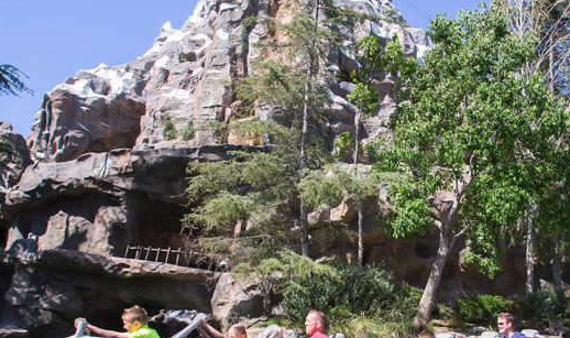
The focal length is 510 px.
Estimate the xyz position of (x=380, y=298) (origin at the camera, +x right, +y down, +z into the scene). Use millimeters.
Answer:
(2719, 3710, 14329)

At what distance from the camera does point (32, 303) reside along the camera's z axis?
1606cm

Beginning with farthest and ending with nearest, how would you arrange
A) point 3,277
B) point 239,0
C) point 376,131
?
point 239,0, point 376,131, point 3,277

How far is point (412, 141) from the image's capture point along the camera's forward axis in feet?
47.2

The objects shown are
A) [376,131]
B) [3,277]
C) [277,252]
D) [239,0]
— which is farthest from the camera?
[239,0]

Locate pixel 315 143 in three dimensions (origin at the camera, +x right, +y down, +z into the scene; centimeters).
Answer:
(100, -81, 1682)

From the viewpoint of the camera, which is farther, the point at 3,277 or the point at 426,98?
the point at 3,277

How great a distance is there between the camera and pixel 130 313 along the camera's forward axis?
5783 millimetres

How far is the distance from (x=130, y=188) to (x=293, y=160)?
7.22 m

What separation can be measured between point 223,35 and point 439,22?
14.4m

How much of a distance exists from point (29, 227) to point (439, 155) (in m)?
17.2

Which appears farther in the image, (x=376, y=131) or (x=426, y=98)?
(x=376, y=131)

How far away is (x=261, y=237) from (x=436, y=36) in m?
8.26

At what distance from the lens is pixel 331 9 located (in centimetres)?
1827

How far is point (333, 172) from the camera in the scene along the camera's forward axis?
14.0 meters

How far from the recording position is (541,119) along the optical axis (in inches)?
524

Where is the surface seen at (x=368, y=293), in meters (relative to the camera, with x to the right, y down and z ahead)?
(2.35, 3.51, 14.21)

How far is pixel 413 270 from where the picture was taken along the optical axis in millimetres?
19038

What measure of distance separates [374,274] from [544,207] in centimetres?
515

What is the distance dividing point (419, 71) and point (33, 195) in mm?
15524

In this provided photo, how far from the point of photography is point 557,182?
15.3 m

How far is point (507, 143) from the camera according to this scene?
13.6 m

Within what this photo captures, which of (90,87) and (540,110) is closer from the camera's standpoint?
(540,110)
